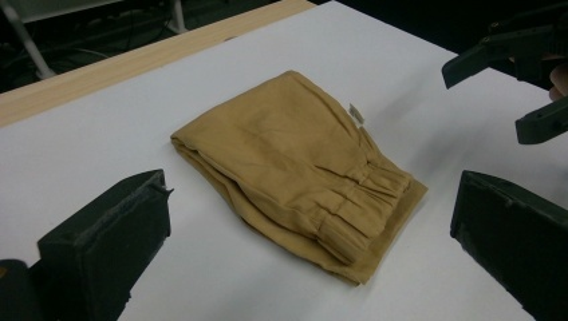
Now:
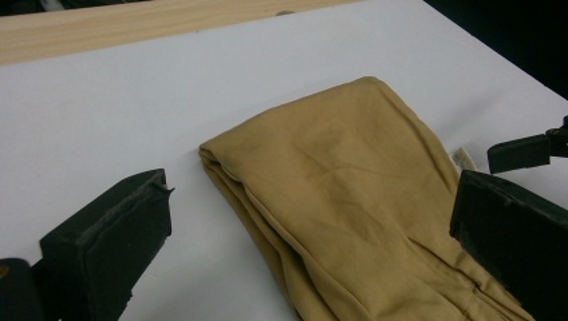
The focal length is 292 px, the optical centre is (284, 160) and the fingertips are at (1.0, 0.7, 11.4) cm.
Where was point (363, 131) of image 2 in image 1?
[285, 108]
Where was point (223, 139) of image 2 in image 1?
[183, 128]
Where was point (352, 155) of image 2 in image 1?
[276, 124]
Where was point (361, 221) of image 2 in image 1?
[279, 160]
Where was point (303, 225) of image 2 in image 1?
[237, 164]
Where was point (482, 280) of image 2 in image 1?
[360, 178]
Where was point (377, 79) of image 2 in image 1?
[293, 71]
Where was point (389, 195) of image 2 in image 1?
[303, 144]
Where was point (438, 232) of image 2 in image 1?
[336, 159]
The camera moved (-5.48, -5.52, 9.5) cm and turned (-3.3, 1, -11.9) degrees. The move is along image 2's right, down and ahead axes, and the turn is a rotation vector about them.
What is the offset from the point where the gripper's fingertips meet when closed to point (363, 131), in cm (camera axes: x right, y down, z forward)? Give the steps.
In image 1: (285, 108)
Lens distortion: small
Without the rotation = (285, 108) rotated by (3.3, -1, 11.9) degrees = (293, 91)
Parallax in x = 293 - 363 = -70 px
Pixels from centre = 293 - 284 = 9 px
Depth = (focal length * move right - pixels from centre * move ahead) / parallax = (292 * (-5.48) - 9 * 9.5) / (-70) = (-1600.16 - 85.5) / (-70) = -1685.66 / (-70) = 24.1 cm
Right of the camera = (x - centre x) * depth / focal length = (363 - 284) * 24.1 / 292 = 6.5 cm
Down from the camera = (y - centre y) * depth / focal length = (131 - 160) * 24.1 / 292 = -2.4 cm
From the fingertips = (right, down, depth) - fingertips = (6.5, -2.4, 24.1) - (1.0, 0.7, 11.4) = (5.5, -3.1, 12.7) cm
Is that point where the fingertips would close? no
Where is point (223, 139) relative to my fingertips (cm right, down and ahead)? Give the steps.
In image 1: (183, 128)
Lens distortion: small
Without the rotation = (183, 128) rotated by (3.3, -1, 11.9) degrees = (187, 90)
Parallax in y = 90 - 139 = -49 px
Pixels from centre = 90 - 160 = -70 px
Depth = (focal length * move down - pixels from centre * move ahead) / parallax = (292 * (-5.52) - (-70) * 9.5) / (-49) = (-1611.84 - (-665)) / (-49) = -946.84 / (-49) = 19.3 cm
Right of the camera = (x - centre x) * depth / focal length = (223 - 284) * 19.3 / 292 = -4.0 cm
Down from the camera = (y - centre y) * depth / focal length = (139 - 160) * 19.3 / 292 = -1.4 cm
From the fingertips = (right, down, depth) - fingertips = (-4.0, -1.4, 19.3) - (1.0, 0.7, 11.4) = (-5.0, -2.1, 7.9) cm
Is that point where the fingertips would close? no
